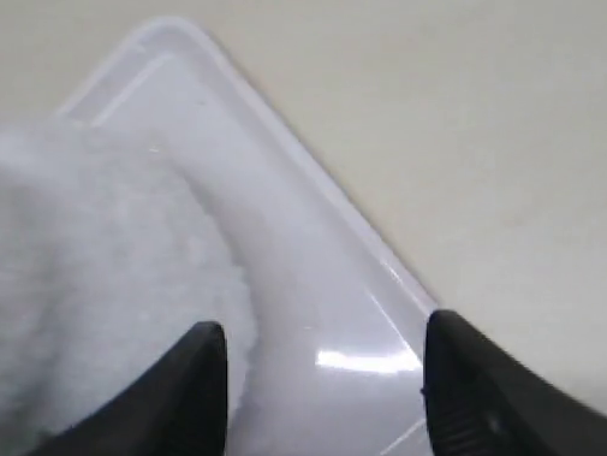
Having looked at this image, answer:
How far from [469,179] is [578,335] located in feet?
0.251

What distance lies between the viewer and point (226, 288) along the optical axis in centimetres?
23.5

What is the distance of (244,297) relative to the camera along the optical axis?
0.244 m

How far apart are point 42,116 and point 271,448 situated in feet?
0.766

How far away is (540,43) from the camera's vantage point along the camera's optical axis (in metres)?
0.261

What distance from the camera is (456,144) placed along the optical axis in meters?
0.265

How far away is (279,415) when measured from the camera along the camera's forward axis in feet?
0.884

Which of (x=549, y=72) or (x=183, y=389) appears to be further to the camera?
(x=549, y=72)

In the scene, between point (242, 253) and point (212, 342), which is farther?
point (242, 253)

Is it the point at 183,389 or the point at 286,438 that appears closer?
the point at 183,389

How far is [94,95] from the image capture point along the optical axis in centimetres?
33.8

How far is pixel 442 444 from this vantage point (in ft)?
0.354

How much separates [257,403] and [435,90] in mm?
166

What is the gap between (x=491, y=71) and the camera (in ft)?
0.874

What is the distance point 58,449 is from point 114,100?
0.292 metres

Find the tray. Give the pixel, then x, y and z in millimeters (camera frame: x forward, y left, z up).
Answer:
(315, 259), at (278, -6, -15)

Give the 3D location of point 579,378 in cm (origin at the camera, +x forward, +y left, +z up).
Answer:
(23.2, -10.7, -5.8)

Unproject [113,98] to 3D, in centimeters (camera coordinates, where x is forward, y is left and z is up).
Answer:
(33.6, 10.8, 7.4)
